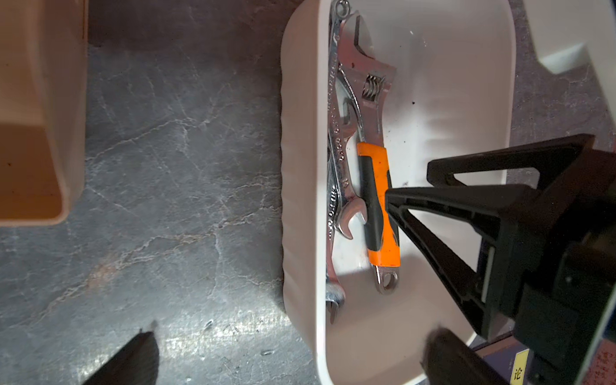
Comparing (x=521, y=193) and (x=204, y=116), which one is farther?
(x=204, y=116)

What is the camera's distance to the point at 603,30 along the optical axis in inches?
3.78

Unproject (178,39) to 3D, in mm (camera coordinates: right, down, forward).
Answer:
(-72, -80, 158)

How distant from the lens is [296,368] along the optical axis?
234 millimetres

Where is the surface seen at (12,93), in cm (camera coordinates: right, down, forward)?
(-12.8, -4.0, 12.0)

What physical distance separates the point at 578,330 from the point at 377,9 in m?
0.203

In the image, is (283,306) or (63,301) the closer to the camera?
(63,301)

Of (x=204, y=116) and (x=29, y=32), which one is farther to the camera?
(x=204, y=116)

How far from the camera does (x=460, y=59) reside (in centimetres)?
22.6

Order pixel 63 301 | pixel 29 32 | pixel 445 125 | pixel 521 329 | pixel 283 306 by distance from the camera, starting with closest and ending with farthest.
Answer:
pixel 29 32 → pixel 521 329 → pixel 63 301 → pixel 283 306 → pixel 445 125

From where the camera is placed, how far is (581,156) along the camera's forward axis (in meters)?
0.144

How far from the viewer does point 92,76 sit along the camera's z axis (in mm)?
141

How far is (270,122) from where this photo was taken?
0.194m

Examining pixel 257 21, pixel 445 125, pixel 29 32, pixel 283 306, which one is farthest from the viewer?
pixel 445 125

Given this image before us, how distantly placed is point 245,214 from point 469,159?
147mm

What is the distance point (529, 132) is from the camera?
37.0 centimetres

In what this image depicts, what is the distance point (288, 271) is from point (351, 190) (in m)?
0.075

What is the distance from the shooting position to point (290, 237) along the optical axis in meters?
0.188

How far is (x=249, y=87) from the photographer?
183 millimetres

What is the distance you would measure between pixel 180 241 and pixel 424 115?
209 mm

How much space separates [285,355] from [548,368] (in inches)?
6.26

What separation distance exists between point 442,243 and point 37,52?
0.603 feet

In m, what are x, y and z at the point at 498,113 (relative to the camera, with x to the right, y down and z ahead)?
(0.133, -0.053, 0.213)
